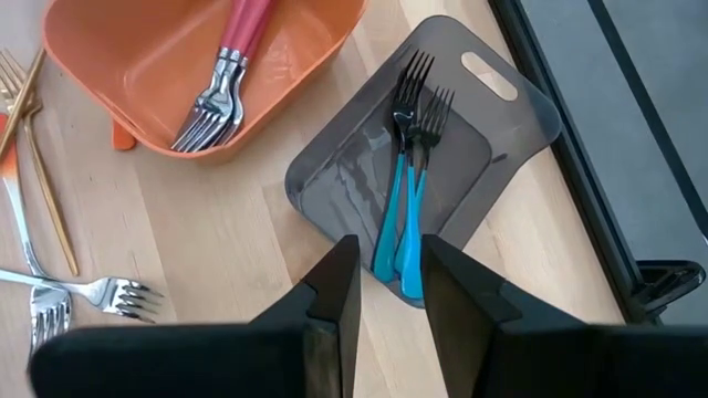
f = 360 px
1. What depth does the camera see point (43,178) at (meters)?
Point (43,178) sits about 0.279 m away.
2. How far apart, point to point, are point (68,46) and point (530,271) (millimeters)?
413 mm
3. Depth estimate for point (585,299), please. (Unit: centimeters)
Depth: 34.4 cm.
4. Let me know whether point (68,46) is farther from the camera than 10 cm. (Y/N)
Y
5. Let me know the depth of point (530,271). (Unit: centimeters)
33.9 cm.
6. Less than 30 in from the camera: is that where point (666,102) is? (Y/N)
N
